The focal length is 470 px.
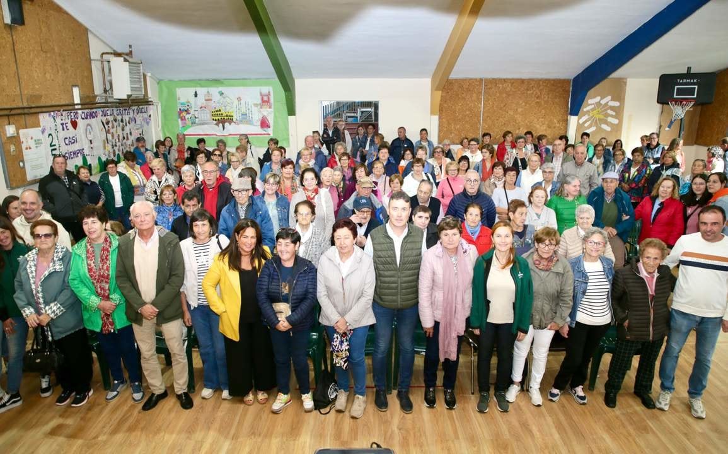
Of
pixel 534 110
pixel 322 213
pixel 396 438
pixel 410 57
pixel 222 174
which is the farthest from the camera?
pixel 534 110

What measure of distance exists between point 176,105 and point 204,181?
20.8 ft

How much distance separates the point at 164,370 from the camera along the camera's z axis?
4.15m

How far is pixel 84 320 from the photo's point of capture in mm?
3461

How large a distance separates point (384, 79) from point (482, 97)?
231 cm

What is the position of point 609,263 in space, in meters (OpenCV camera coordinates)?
(1.81, 0.27, 3.45)

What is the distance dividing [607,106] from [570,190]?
25.6ft

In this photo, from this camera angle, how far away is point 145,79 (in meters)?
9.84

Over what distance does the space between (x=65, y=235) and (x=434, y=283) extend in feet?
10.4

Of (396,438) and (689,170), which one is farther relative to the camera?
(689,170)

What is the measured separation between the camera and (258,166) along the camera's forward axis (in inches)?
428

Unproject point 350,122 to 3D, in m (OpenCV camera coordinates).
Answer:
(-0.34, -2.58, 11.45)

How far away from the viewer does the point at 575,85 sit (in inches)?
417

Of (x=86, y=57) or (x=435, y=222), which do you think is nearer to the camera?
(x=435, y=222)

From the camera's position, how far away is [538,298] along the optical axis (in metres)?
3.35

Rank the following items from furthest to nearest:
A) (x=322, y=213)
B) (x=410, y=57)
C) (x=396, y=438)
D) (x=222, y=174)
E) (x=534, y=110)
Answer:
1. (x=534, y=110)
2. (x=410, y=57)
3. (x=222, y=174)
4. (x=322, y=213)
5. (x=396, y=438)

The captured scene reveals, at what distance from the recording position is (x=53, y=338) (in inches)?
134

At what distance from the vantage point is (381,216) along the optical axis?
4.89m

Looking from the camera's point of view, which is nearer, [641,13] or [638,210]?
[638,210]

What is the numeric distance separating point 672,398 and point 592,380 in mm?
613

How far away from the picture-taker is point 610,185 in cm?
492

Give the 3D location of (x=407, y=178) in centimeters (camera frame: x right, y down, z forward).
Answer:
(54, -60, 576)

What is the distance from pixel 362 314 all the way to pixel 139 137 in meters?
7.50
